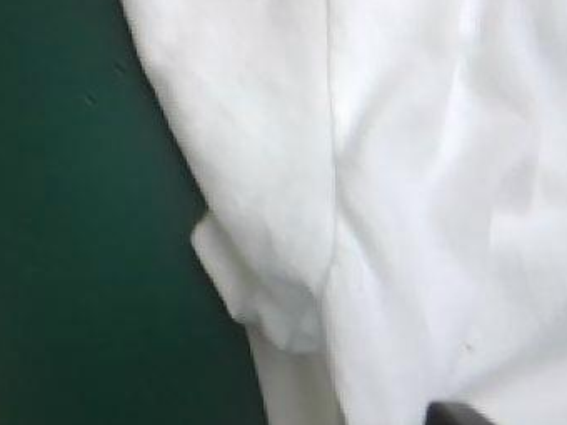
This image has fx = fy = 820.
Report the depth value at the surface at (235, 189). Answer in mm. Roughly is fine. 250 millimetres
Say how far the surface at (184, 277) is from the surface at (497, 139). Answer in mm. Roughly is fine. 106 millimetres
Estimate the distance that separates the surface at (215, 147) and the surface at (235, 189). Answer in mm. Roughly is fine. 14 millimetres
